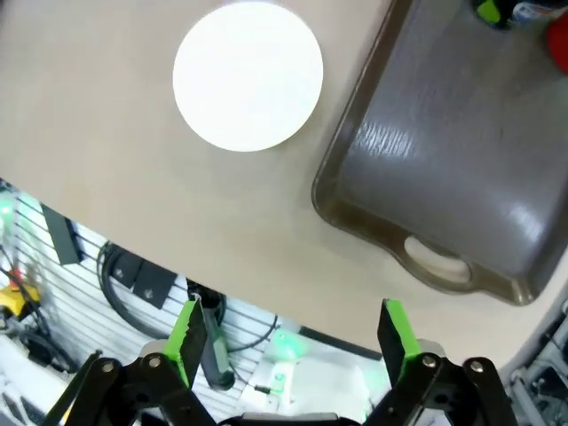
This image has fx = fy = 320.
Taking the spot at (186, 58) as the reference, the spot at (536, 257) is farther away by 74 millimetres.
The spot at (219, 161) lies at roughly 289 millimetres from the camera.
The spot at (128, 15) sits 248 millimetres from the camera.
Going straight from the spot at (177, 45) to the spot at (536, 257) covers 438 millimetres.
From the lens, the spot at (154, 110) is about 278 millimetres away.
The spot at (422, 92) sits 251 millimetres from the camera.
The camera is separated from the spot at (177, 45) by 257 millimetres.
